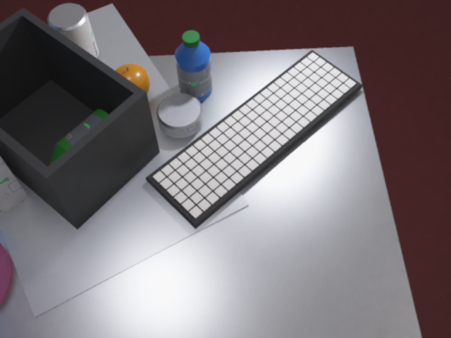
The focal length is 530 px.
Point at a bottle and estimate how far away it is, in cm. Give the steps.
Pixel: (194, 66)
Edges: (176, 67), (210, 64)
Apparent span = √((210 - 176)² + (67 - 64)²) = 34 px
Actual span ≈ 6.2 cm
Depth = focal length · actual span / apparent span = 530 · 6.2 / 34 = 96.6 cm
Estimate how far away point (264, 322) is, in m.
0.803
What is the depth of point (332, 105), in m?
0.994
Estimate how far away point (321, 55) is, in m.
1.084
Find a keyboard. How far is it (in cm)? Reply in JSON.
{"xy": [251, 137], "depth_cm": 95.6}
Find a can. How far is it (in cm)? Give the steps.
Pixel: (180, 115)
Edges: (175, 93), (184, 137)
Apparent span = √((184 - 175)² + (137 - 93)²) = 45 px
Actual span ≈ 8.8 cm
Depth = focal length · actual span / apparent span = 530 · 8.8 / 45 = 103.6 cm
